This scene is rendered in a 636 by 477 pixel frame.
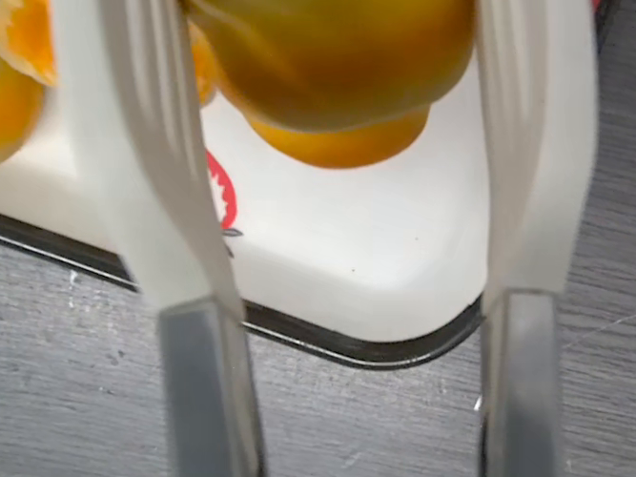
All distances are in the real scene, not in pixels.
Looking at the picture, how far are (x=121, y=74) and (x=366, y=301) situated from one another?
15.2 centimetres

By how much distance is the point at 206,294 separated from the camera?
0.234 feet

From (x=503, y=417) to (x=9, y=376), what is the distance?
220mm

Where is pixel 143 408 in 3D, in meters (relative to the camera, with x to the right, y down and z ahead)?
(-0.062, 0.059, 0.243)

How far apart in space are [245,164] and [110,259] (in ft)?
0.170

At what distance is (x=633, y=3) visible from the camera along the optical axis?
20.0cm

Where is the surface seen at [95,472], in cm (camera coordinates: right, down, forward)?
(-8.1, 8.2, 25.0)

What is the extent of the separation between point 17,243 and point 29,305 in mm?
31

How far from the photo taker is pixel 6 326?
9.45 inches

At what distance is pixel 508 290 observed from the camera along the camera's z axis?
7.1 cm

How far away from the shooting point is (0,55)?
17.8cm

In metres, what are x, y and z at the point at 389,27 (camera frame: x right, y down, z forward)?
(0.011, -0.030, 0.099)

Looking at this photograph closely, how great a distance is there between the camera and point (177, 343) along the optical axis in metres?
0.071

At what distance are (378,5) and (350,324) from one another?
0.135 m

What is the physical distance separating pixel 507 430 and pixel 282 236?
0.511ft

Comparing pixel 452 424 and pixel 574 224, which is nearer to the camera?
pixel 574 224

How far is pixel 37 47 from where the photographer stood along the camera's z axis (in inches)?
6.84

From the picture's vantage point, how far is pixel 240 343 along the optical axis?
0.239ft

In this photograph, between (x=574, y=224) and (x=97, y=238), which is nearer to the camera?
(x=574, y=224)

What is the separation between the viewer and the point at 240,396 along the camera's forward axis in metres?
0.070
